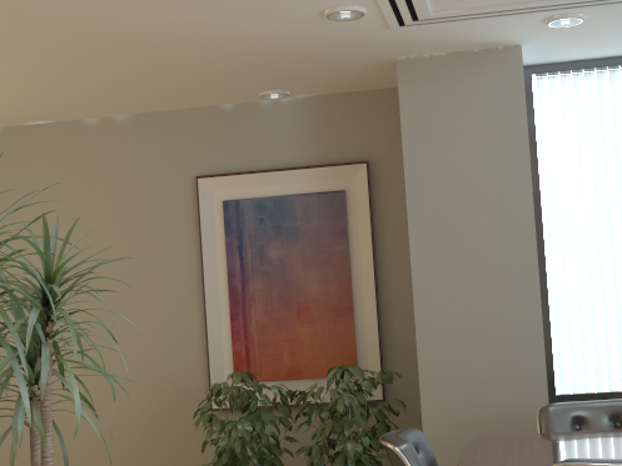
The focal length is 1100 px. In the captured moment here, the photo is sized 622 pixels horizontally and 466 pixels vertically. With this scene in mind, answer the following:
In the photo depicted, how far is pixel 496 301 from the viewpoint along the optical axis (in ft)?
22.6

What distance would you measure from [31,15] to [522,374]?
3.57m

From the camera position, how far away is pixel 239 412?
8094 mm

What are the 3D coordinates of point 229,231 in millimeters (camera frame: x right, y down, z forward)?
(-598, -7, 8142)

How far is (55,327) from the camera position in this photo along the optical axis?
27.5ft

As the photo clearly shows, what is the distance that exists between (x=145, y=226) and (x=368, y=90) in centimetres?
195

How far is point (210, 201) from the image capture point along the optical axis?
26.9 ft

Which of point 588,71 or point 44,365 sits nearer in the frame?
point 44,365

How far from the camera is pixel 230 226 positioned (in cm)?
814

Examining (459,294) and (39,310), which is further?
(459,294)

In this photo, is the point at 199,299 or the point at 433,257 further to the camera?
the point at 199,299

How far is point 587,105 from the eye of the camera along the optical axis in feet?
24.9

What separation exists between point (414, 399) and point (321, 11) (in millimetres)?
3152

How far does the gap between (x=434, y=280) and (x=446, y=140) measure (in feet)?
2.92

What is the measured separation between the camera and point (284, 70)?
7241mm

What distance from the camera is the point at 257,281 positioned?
8.08 m

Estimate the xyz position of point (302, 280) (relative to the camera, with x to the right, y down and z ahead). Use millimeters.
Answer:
(-63, 347, 8023)

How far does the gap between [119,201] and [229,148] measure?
937mm

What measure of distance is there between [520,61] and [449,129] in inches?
23.8

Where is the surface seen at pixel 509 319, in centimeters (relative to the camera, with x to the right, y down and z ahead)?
(124, 54, 685)

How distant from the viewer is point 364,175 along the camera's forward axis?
26.1ft

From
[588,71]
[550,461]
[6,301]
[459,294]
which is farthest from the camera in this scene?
[588,71]

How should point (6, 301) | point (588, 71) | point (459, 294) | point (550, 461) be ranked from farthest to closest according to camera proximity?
1. point (588, 71)
2. point (459, 294)
3. point (550, 461)
4. point (6, 301)
